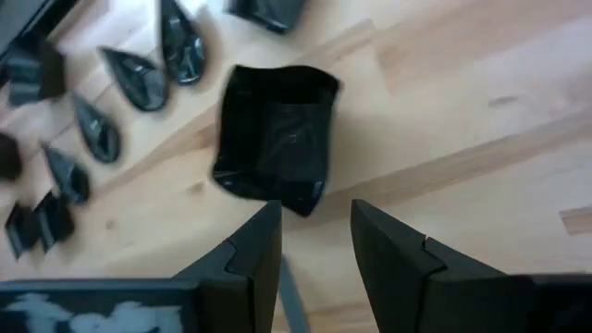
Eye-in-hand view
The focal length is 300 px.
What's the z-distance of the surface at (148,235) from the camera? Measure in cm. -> 30.2 cm
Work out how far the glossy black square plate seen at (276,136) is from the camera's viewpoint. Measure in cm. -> 22.7 cm
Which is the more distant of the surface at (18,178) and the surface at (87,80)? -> The surface at (18,178)
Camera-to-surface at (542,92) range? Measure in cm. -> 14.9 cm
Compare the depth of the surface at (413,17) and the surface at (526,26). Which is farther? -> The surface at (413,17)
